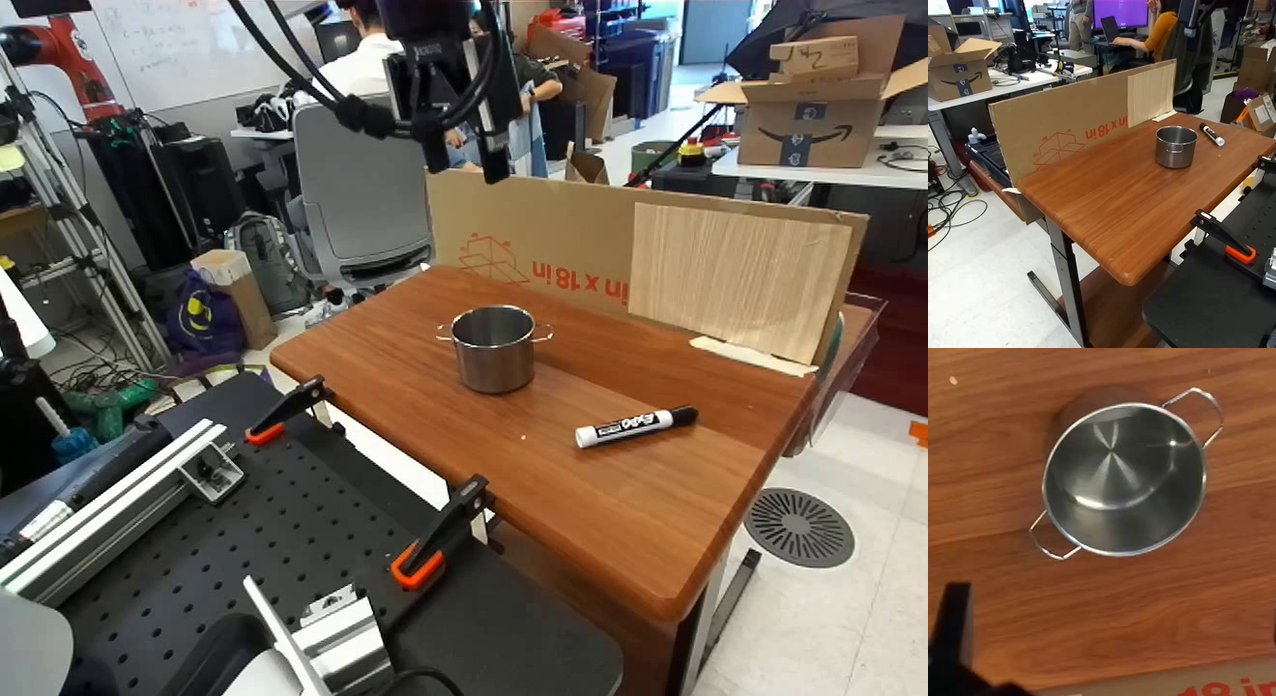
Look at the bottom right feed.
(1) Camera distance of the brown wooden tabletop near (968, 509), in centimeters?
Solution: 40.5 centimeters.
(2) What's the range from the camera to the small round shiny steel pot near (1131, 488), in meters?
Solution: 0.393 meters.
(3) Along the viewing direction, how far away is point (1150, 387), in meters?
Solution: 0.381 meters.
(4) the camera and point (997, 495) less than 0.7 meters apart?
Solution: Yes.
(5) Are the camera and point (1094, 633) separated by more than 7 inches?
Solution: Yes.
